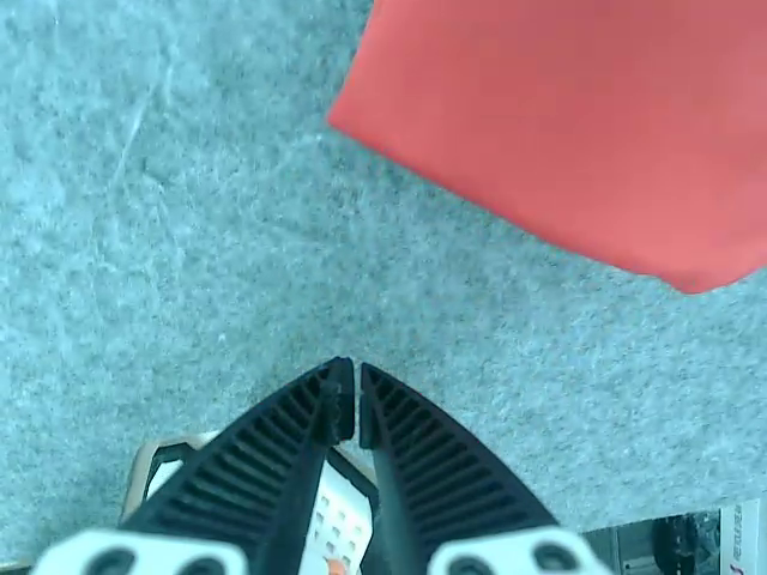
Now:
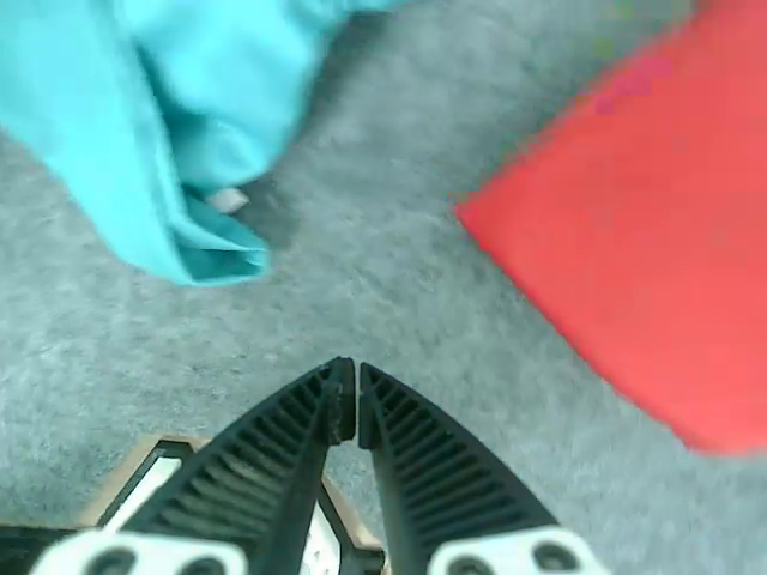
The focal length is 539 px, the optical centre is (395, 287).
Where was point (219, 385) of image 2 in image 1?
[187, 379]
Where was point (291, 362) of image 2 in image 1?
[244, 335]
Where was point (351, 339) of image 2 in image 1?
[294, 293]
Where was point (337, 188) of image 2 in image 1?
[209, 143]
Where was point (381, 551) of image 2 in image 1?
hidden
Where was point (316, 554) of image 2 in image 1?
[341, 513]
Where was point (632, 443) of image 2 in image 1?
[645, 306]
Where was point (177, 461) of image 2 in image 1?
[177, 463]
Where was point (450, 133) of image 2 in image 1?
[299, 36]
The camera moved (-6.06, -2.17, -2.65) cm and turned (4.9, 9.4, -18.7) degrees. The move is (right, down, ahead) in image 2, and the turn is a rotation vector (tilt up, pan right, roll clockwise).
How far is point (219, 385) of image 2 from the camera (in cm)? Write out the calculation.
In image 1: (187, 379)
Lens distortion: small
With the camera's turn undone = (187, 379) rotated by (-4.9, -9.4, 18.7) degrees = (46, 342)
Parallax in x = 46 - 219 = -173 px
Pixels from centre = 46 - 395 = -349 px
Depth = (focal length * move right - pixels from centre * move ahead) / parallax = (539 * (-6.06) - (-349) * (-2.65)) / (-173) = (-3266.34 - 924.85) / (-173) = -4191.19 / (-173) = 24.2 cm
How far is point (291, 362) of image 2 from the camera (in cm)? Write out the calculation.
In image 1: (244, 335)
Lens distortion: small
With the camera's turn undone = (244, 335) rotated by (-4.9, -9.4, 18.7) degrees = (127, 316)
Parallax in x = 127 - 291 = -164 px
Pixels from centre = 127 - 395 = -268 px
Depth = (focal length * move right - pixels from centre * move ahead) / parallax = (539 * (-6.06) - (-268) * (-2.65)) / (-164) = (-3266.34 - 710.2) / (-164) = -3976.54 / (-164) = 24.2 cm
